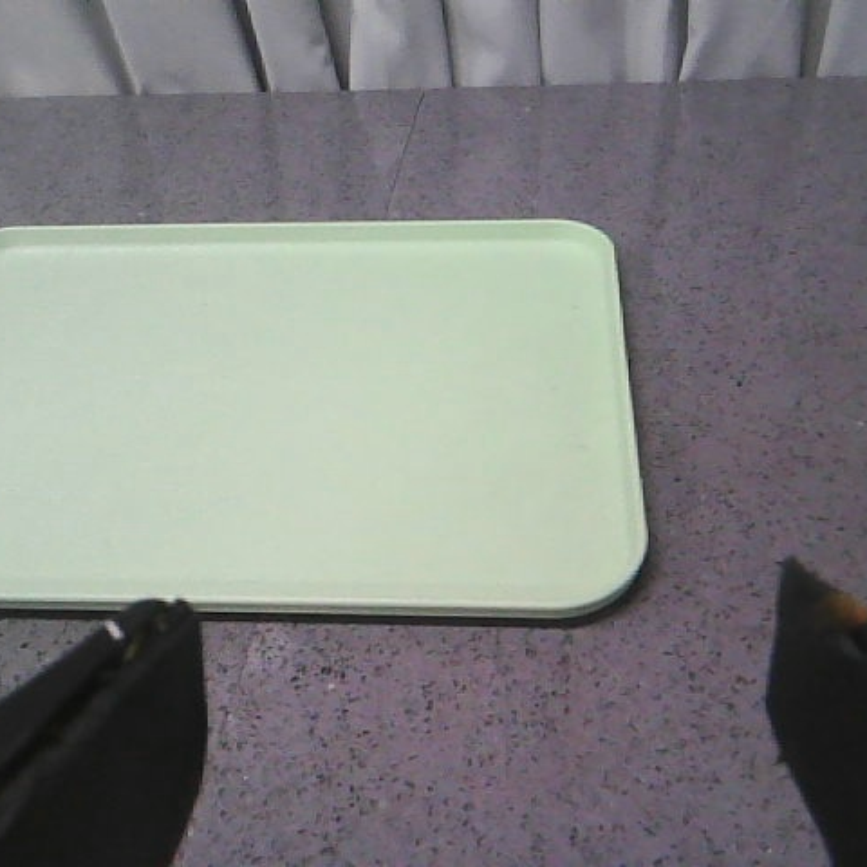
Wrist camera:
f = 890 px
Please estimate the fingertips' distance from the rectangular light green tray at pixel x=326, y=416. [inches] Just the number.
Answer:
11.0
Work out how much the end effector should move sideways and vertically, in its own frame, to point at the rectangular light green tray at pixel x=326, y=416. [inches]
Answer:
left by 2.5; down by 2.6
